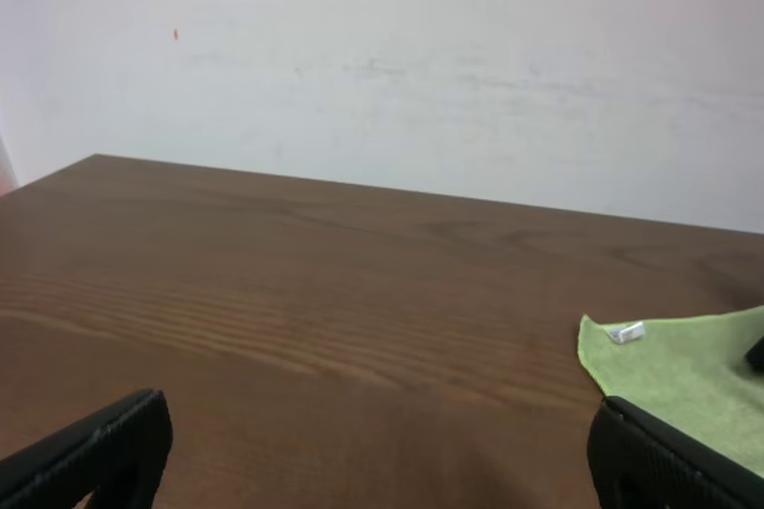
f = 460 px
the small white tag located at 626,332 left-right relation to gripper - right
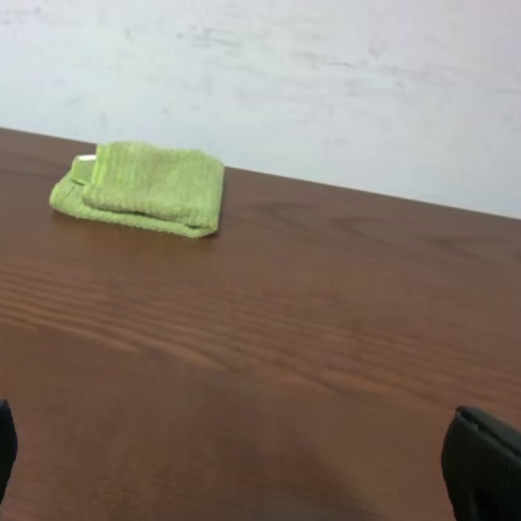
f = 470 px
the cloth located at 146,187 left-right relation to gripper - left
